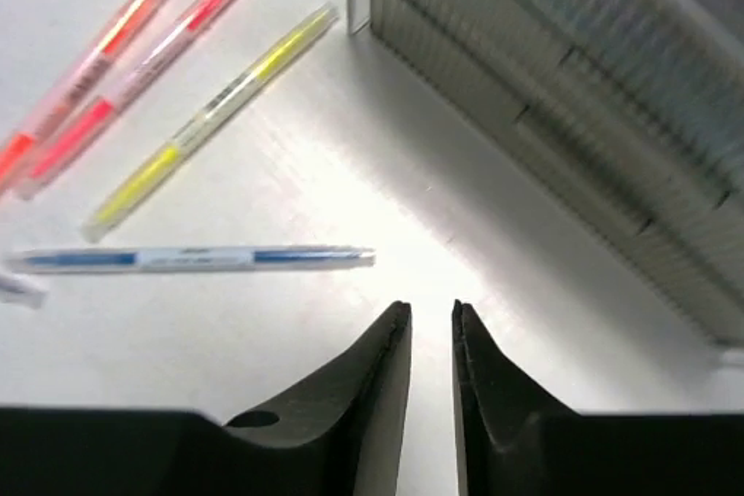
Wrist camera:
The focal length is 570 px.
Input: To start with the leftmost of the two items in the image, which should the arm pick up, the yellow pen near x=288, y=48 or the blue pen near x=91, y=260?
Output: The blue pen
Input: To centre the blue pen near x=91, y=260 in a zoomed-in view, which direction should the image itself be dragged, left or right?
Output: Right
